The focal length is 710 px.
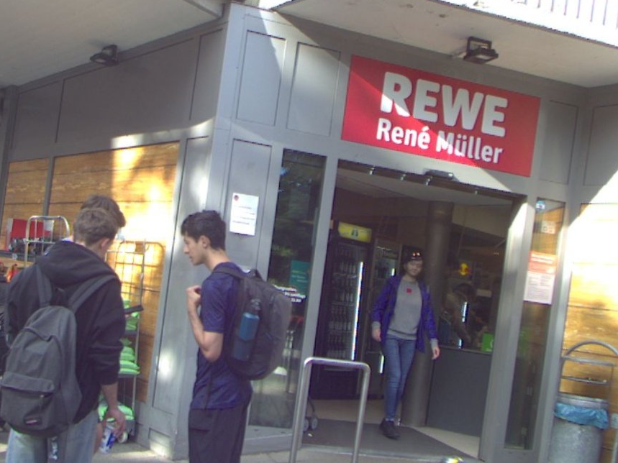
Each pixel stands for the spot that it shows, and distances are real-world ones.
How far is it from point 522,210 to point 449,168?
86 centimetres

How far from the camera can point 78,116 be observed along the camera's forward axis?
722 cm

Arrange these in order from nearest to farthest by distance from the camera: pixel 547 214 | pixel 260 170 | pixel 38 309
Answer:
pixel 38 309 < pixel 260 170 < pixel 547 214

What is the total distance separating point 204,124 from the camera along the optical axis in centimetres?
563

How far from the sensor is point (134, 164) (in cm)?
634

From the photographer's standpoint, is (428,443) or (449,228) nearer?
(428,443)

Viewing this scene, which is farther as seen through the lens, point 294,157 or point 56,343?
point 294,157

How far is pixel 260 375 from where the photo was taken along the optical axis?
3188 millimetres

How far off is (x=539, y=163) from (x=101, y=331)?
190 inches

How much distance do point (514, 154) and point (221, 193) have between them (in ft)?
8.60

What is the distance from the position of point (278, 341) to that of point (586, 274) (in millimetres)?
4192

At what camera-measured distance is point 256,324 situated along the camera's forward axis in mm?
3131

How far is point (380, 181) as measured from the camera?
7.30 metres

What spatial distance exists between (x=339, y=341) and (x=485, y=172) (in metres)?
3.48

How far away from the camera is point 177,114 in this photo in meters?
5.95

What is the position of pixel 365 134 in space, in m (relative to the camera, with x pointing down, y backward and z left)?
(-0.75, -6.01, -0.44)

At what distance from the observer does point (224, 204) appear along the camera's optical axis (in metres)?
5.50

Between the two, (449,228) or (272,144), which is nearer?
(272,144)

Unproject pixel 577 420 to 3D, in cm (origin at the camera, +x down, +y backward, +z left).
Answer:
(145, -587, -208)

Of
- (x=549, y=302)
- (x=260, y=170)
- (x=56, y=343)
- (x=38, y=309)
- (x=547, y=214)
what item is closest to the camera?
(x=56, y=343)

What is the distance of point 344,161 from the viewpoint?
601 cm

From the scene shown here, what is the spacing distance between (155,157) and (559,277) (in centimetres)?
371

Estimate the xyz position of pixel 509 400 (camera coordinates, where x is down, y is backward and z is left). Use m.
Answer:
(1.41, -6.38, -1.71)
